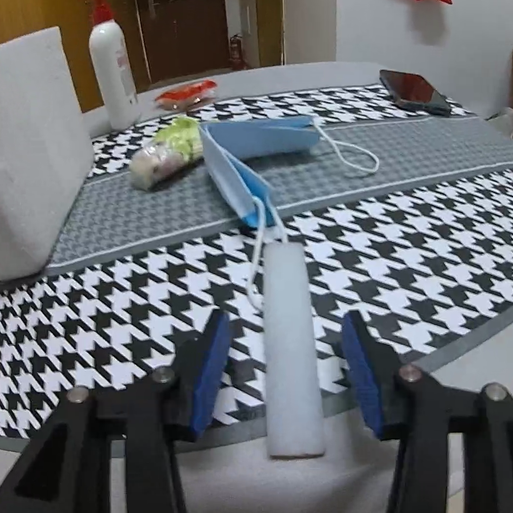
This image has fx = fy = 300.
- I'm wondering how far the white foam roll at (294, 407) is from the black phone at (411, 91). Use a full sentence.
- Between the black phone at (411, 91) and the white foam roll at (294, 407), the distance is 40.6cm.
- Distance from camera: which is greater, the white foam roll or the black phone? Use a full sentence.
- Checking the white foam roll against the black phone, the farther from the camera turns out to be the black phone.
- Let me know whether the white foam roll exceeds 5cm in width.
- no
